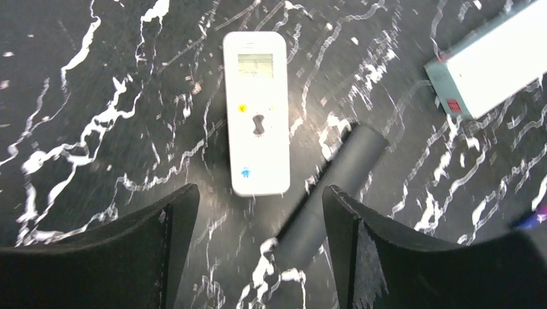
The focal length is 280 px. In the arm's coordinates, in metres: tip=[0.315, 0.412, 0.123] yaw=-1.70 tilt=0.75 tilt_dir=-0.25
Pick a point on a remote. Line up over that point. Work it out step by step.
Remote: at (253, 49)
Going straight down, the gripper lands at: (251, 165)
Gap right in the picture ≈ 0.003 m
Gap up in the picture ≈ 0.092 m
Picture right, in the arm's axes = (cos(yaw), sin(yaw)) = (cos(-1.70), sin(-1.70)) = (-0.129, -0.992)
Picture up, in the arm's axes = (-sin(yaw), cos(yaw)) = (0.992, -0.129)
Move = gap right × picture right + gap up × picture up = 0.003 × (-0.129, -0.992) + 0.092 × (0.992, -0.129) = (0.091, -0.015) m
Goal = tip + move = (0.315, 0.412) + (0.091, -0.015) = (0.406, 0.397) m
Distance to move = √(0.091² + (-0.015)²) = 0.092 m
Lined up before the move (within 0.02 m)? 0.092 ≥ 0.02, so no
